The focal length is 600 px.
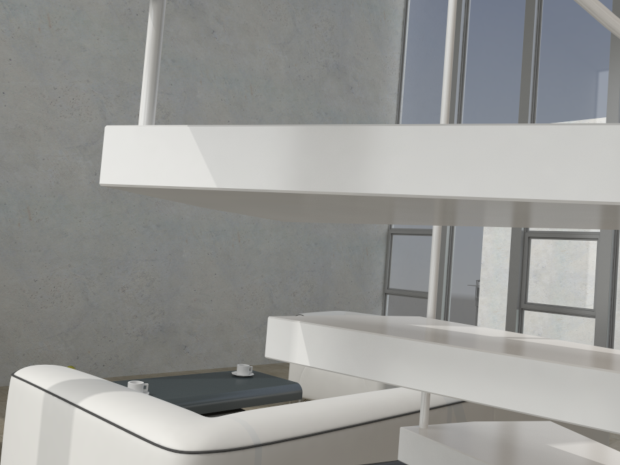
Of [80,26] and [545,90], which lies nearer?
[80,26]

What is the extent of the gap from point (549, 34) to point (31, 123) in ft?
17.4

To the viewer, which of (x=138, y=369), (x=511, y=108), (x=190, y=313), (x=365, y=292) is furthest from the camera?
(x=365, y=292)

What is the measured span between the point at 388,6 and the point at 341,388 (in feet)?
17.5

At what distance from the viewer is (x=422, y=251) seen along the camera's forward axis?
746cm

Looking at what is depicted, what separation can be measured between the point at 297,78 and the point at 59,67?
262 centimetres

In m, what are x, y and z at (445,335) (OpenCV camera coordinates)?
(0.18, 0.14, 0.80)

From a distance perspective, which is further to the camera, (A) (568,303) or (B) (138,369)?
(A) (568,303)

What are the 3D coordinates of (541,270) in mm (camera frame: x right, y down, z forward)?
(2448, 401, 6408)

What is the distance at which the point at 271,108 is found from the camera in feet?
20.7

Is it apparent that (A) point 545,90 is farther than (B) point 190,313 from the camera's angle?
Yes

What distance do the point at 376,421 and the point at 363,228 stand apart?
5873mm

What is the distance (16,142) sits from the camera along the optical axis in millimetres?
4514

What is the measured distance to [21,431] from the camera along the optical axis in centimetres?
173

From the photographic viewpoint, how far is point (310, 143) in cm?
52

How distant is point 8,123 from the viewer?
14.7 ft

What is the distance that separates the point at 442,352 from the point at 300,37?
6.33 metres

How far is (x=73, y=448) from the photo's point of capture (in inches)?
59.1

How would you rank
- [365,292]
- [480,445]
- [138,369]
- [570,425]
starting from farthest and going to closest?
[365,292]
[138,369]
[570,425]
[480,445]

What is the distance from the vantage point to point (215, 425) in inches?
51.8

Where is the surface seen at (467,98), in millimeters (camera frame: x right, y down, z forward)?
(1879, -1598, 7219)

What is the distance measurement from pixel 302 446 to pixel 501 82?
6327mm

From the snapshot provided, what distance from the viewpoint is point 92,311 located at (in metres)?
4.96
